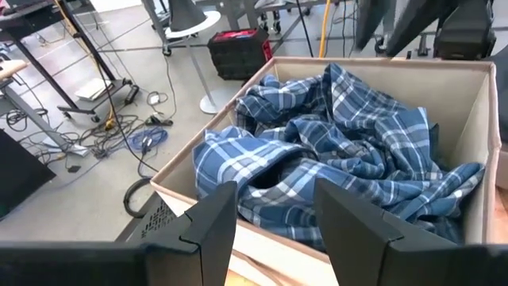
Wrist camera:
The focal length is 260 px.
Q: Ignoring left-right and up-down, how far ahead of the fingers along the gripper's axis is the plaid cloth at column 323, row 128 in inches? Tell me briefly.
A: About 6.7 inches, forward only.
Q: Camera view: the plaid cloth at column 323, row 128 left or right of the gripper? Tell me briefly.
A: It's right for the plaid cloth at column 323, row 128.
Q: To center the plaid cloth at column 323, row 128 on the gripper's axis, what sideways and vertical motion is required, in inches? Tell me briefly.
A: Go 2.4 inches right and 0.9 inches down.
